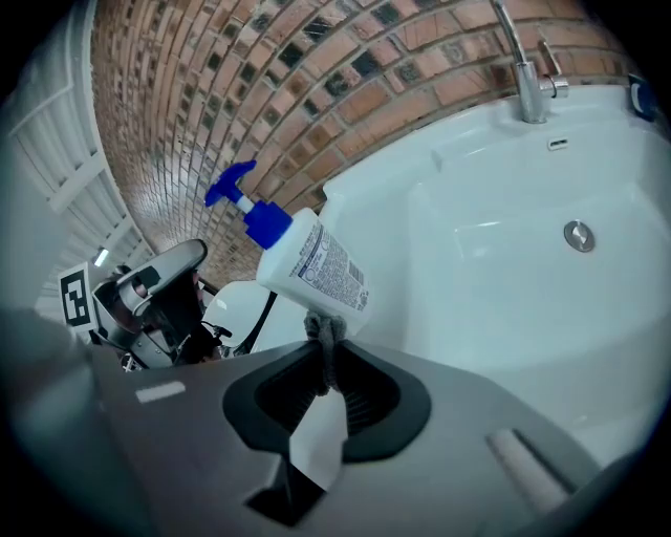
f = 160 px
<question>What is the depth value of the small grey cloth at 326,331, in centimetres? Reply in plain English.</question>
<answer>10.4 centimetres or so.</answer>
<question>What is the depth value of the spot at pixel 348,295, in centimetres? Reply in plain English.</question>
<answer>13.1 centimetres or so.</answer>
<question>What is the depth value of the spot at pixel 225,237, in centimetres? Reply in plain English.</question>
<answer>87.0 centimetres or so.</answer>
<question>What is the depth value of the spot at pixel 193,243, in centimetres? Reply in plain English.</question>
<answer>14.1 centimetres or so.</answer>
<question>What is the depth value of the spot at pixel 267,135, in centimetres? Reply in plain English.</question>
<answer>34.1 centimetres or so.</answer>
<question>What is the depth value of the spot at pixel 222,250, in centimetres? Reply in plain English.</question>
<answer>104.5 centimetres or so.</answer>
